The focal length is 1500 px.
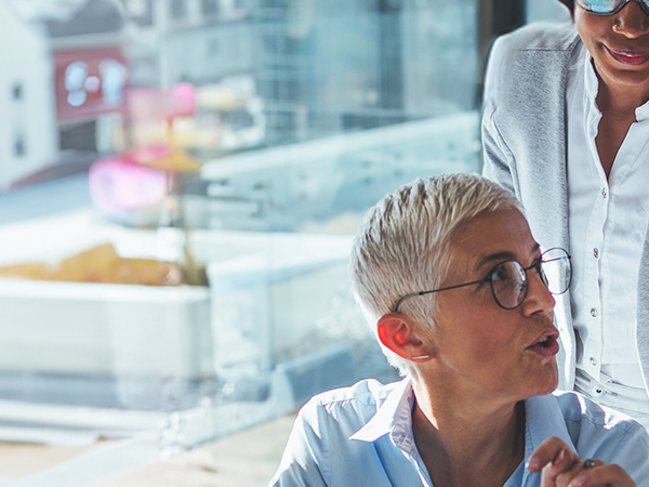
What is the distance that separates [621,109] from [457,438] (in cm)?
64

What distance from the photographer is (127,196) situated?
369 cm

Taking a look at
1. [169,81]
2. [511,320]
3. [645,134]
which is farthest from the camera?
[169,81]

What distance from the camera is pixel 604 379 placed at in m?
2.12

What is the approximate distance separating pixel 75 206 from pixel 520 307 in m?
2.17

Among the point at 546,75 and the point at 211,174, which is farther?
the point at 211,174

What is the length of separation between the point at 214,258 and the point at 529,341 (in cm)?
215

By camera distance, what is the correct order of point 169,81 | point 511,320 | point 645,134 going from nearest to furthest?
point 511,320
point 645,134
point 169,81

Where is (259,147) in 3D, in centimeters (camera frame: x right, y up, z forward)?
(-16, 24, 385)

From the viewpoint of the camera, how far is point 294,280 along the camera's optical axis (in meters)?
3.94

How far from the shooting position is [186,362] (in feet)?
12.4

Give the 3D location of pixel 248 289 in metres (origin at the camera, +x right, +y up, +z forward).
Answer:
(-0.19, -0.12, 3.82)

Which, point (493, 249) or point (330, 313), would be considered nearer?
point (493, 249)

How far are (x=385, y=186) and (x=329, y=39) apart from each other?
1.50ft

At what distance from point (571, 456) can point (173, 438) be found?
2.49 m

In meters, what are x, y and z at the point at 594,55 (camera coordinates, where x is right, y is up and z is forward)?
(0.37, 0.26, 2.05)

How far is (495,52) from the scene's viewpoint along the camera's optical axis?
2.30m

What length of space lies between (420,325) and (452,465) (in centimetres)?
18

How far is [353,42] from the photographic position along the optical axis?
13.6 ft

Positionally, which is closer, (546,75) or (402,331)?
(402,331)

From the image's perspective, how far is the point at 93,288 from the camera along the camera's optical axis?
3.76 m

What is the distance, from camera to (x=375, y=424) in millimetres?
1704

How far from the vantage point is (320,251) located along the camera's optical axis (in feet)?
13.2
